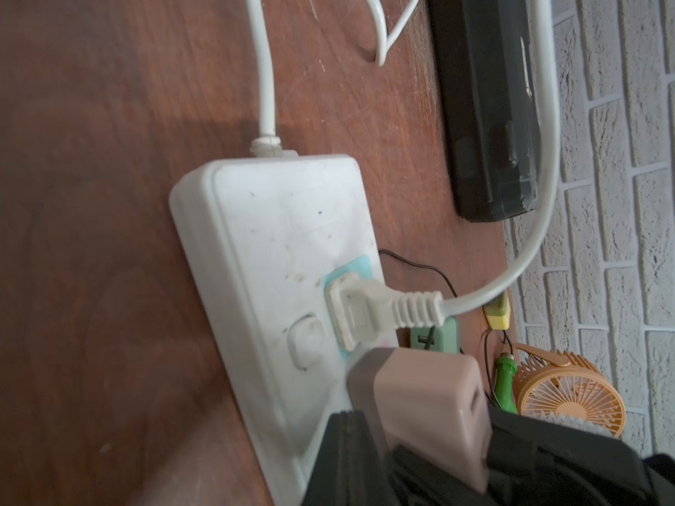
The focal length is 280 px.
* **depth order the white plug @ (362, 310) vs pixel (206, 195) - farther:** the white plug @ (362, 310)
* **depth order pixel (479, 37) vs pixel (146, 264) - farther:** pixel (479, 37)
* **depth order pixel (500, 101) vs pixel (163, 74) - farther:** pixel (500, 101)
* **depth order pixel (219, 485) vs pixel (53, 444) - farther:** pixel (219, 485)
